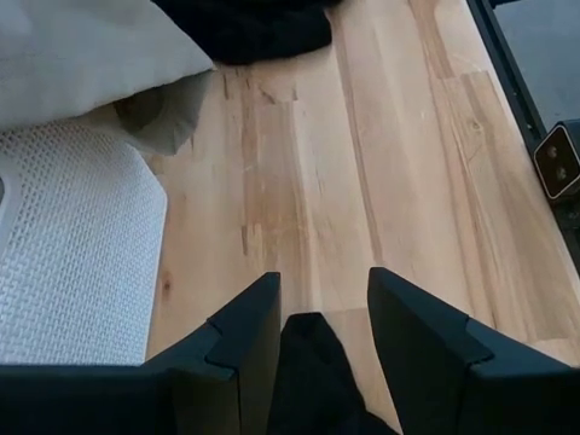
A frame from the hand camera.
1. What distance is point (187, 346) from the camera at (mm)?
64 millimeters
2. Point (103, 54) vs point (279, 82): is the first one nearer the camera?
yes
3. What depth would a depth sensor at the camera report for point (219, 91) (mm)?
411 millimeters
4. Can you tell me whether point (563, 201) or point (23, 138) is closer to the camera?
point (23, 138)
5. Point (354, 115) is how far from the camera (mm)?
369 millimeters
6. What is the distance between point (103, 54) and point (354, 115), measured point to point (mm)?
242 millimeters
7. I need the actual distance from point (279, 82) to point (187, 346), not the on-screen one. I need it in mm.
374 millimeters
